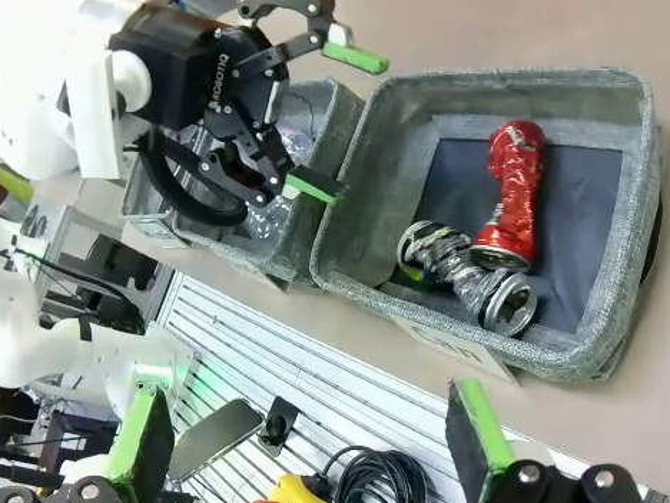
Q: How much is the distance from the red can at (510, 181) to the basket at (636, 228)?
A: My estimate is 0.138 m.
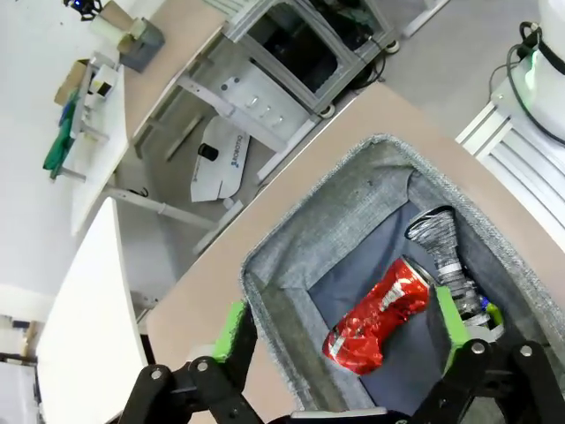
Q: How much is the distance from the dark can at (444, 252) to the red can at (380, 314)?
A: My estimate is 0.083 m.
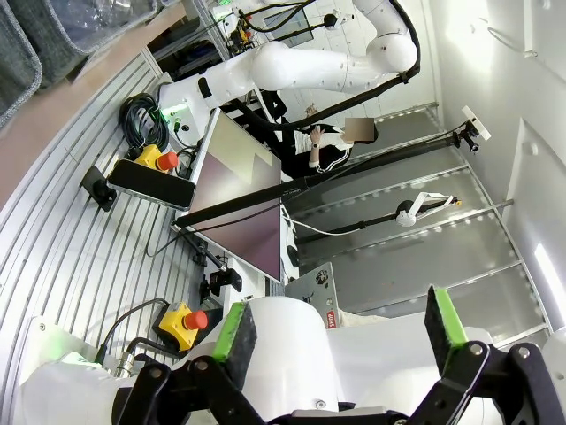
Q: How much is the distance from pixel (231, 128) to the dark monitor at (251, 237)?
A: My estimate is 0.446 m.
